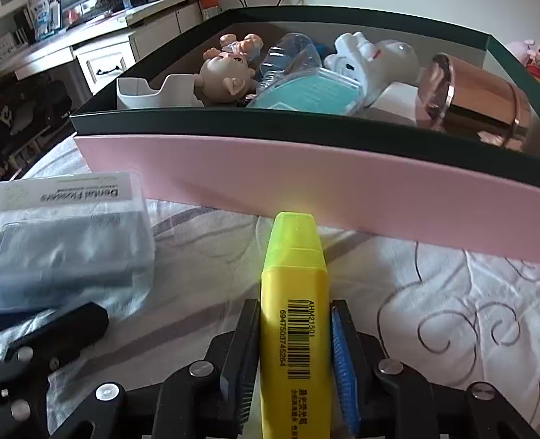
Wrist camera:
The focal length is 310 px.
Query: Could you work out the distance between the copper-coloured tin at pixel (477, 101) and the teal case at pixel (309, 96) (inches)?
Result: 3.4 in
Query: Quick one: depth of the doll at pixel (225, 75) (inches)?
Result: 8.0 in
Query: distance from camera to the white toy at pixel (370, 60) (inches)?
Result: 7.2 in
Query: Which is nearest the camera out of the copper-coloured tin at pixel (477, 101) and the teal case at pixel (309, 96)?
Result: the copper-coloured tin
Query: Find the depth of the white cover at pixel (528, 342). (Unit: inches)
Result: 3.6 in
